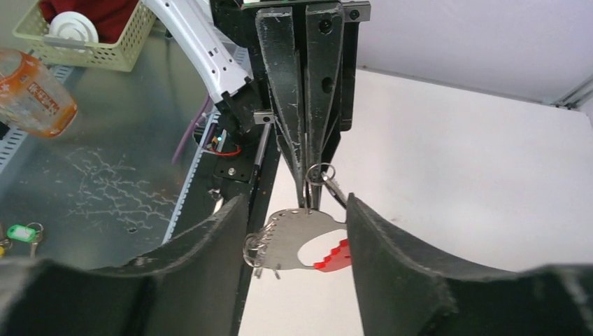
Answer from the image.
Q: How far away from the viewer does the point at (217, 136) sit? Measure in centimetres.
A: about 61.6 centimeters
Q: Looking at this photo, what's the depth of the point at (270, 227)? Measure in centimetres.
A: about 21.0 centimeters
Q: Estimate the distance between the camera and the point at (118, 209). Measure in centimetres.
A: about 53.7 centimeters
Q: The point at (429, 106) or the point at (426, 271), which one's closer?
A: the point at (426, 271)
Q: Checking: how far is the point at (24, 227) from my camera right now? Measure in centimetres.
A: about 50.5 centimeters
